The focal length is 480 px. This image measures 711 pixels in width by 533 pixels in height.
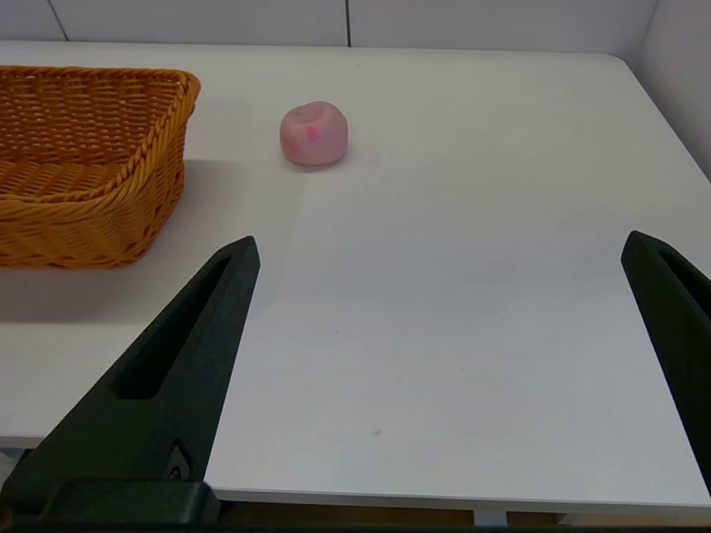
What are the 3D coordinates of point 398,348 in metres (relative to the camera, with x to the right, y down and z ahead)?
(0.028, 0.052, 0.304)

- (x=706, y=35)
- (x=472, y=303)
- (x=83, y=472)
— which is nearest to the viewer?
(x=83, y=472)

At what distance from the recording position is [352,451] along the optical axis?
0.257 meters

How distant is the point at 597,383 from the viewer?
27.5 cm

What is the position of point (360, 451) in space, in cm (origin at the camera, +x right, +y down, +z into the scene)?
(0.3, 10.0, 25.6)

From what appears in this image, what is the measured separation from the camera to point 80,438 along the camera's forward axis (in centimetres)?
7.0

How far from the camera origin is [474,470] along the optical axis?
244 millimetres

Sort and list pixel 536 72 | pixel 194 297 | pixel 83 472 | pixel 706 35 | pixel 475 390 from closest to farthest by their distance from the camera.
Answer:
pixel 83 472
pixel 194 297
pixel 475 390
pixel 706 35
pixel 536 72

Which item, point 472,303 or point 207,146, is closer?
point 472,303

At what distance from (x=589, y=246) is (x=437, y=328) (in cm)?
15.0

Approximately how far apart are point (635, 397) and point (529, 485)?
8.9 centimetres

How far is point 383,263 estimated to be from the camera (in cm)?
36.2

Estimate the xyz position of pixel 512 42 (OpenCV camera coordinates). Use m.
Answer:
(0.221, -0.314, 0.652)

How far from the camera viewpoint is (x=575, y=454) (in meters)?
0.245

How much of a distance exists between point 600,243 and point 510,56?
395mm

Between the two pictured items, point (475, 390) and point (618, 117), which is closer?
point (475, 390)

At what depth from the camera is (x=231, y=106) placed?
565mm

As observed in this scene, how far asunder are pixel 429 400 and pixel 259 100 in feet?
1.416

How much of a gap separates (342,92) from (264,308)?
346 millimetres

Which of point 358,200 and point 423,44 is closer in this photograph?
point 358,200

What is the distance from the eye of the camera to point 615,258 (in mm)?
351

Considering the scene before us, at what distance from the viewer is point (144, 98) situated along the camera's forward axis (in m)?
0.439

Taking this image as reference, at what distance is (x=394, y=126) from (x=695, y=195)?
298 mm
